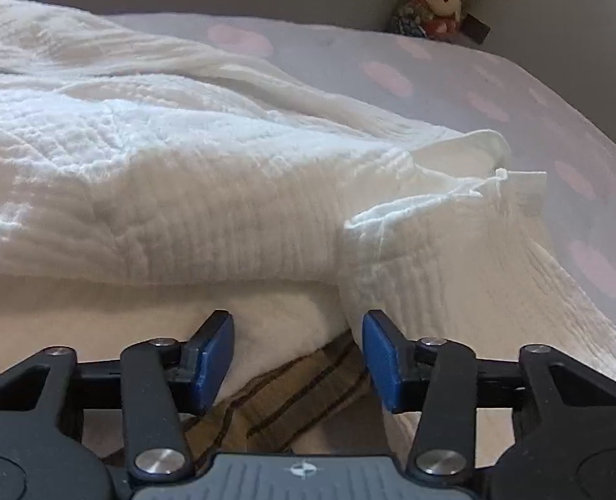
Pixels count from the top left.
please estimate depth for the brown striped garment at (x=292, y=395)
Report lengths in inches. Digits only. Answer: 6.6
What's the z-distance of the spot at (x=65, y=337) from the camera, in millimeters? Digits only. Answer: 130
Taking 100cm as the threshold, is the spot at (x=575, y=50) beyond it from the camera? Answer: yep
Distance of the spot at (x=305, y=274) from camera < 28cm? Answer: yep
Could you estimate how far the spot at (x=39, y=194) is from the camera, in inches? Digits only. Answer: 4.6
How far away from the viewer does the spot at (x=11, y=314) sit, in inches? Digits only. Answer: 4.8
